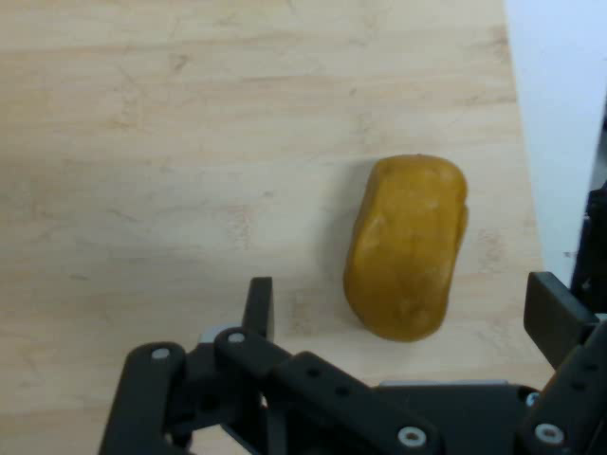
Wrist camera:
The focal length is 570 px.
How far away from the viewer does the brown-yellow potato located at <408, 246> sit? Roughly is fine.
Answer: About 24 cm
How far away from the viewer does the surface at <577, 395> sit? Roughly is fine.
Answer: About 10 cm
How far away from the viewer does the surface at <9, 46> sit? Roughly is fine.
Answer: About 30 cm
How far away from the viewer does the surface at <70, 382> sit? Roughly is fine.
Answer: About 27 cm
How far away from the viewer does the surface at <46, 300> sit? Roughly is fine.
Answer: About 27 cm
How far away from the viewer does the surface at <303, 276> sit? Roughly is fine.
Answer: About 28 cm
